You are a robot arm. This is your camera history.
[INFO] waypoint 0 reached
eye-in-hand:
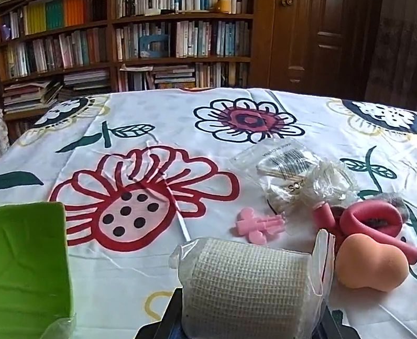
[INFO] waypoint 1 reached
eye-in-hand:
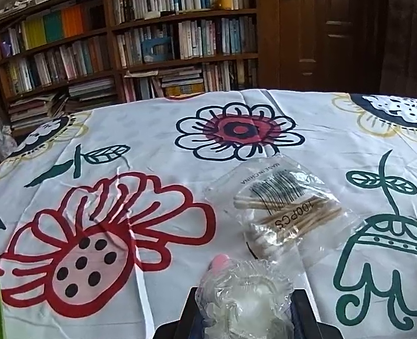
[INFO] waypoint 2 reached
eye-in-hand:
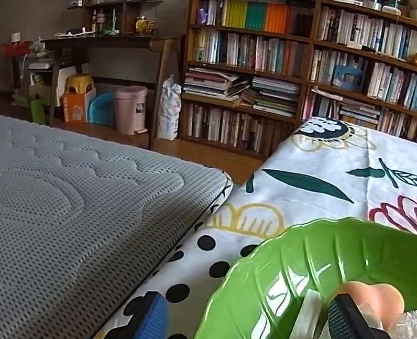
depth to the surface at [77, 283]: 61.3 cm
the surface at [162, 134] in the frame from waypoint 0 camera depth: 40.6 cm
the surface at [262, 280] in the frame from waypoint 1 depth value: 10.8 cm
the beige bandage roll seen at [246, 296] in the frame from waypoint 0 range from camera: 8.9 cm
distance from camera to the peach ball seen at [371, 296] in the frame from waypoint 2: 17.8 cm
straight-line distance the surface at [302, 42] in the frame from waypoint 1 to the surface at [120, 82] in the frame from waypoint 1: 108.9 cm
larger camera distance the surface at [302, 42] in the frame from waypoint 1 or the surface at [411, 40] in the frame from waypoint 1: The surface at [302, 42] in the frame from waypoint 1
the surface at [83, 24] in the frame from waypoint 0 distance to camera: 163.9 cm
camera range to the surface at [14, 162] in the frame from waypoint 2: 107.8 cm
